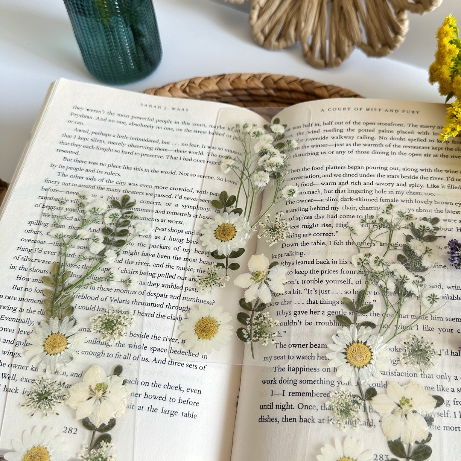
Edge to edge, the small white flower cluster at (45,396) spans 0.8 in.
Relative to the camera, the clear pressed flower bookmark at (241,248) sits at a depth of 14.9 in.
Measured across, the clear pressed flower bookmark at (241,248) comes to 2.3 in.
